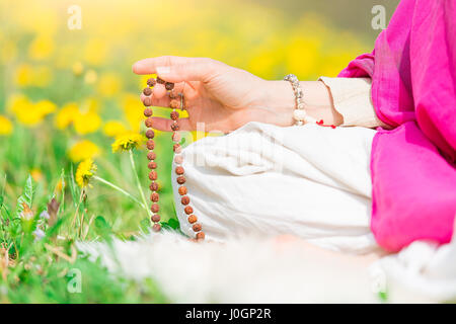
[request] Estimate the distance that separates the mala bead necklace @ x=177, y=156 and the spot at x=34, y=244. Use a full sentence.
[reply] Taking depth into account, the mala bead necklace @ x=177, y=156 and the spot at x=34, y=244 are 196 mm apart.
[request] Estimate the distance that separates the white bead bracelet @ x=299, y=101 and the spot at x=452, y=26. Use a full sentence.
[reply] Taking depth into account, the white bead bracelet @ x=299, y=101 and the spot at x=452, y=26 are 239 mm apart.
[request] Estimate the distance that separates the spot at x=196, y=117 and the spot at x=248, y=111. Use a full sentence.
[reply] Taking depth into account, the spot at x=196, y=117 and the spot at x=248, y=111 are 73 mm apart.
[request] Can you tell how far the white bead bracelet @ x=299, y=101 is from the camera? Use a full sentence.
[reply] The camera sees the white bead bracelet @ x=299, y=101 at a depth of 1024 mm.
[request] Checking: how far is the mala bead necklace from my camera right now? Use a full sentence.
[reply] The camera sees the mala bead necklace at a depth of 949 mm.
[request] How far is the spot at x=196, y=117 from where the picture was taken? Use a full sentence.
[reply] The camera is separated from the spot at x=196, y=117 by 1048 mm.
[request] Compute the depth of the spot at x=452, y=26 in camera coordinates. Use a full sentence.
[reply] Along the camera's viewing axis, the spot at x=452, y=26 is 848 mm out.
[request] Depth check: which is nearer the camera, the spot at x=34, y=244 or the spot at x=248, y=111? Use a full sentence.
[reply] Looking at the spot at x=34, y=244 and the spot at x=248, y=111, the camera sits closer to the spot at x=34, y=244.
